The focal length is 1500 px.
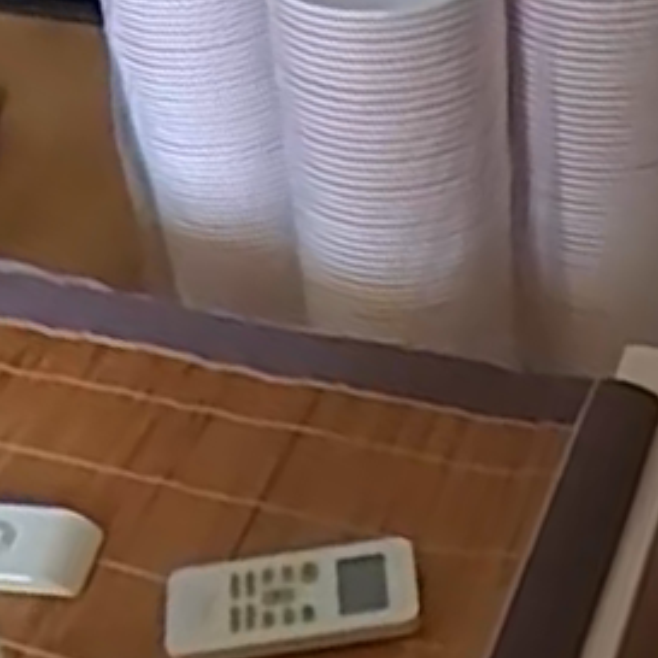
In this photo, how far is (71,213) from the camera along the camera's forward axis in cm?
221.3

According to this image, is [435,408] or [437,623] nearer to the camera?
[437,623]

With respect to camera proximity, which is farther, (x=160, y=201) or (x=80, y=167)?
(x=80, y=167)

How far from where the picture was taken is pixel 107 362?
973mm

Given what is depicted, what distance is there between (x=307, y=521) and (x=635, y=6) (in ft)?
1.385

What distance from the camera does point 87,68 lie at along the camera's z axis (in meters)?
2.225

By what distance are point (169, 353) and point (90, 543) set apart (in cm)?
16.0

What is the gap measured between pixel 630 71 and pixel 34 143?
1.370 m

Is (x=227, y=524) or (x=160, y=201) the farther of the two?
(x=160, y=201)

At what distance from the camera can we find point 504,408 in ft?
2.941

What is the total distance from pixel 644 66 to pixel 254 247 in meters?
0.403

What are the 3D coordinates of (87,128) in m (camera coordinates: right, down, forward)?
(-0.352, -0.294, 2.226)

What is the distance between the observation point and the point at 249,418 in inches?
36.19

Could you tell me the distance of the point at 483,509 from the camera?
821 mm

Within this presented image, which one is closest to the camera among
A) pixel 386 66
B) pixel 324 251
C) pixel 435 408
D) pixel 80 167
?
pixel 435 408

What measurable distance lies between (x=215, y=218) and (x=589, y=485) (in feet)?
1.593

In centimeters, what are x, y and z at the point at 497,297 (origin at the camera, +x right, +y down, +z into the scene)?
(13.3, -2.4, 117.3)

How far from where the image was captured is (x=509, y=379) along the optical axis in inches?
35.85

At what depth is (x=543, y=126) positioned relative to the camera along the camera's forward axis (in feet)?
3.577

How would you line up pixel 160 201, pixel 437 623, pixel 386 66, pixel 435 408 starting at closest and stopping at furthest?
pixel 437 623 → pixel 435 408 → pixel 386 66 → pixel 160 201

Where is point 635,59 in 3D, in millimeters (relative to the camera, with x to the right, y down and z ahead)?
(212, -188, 1020)

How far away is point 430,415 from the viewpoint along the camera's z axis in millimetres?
884

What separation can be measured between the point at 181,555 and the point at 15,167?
1.513 m
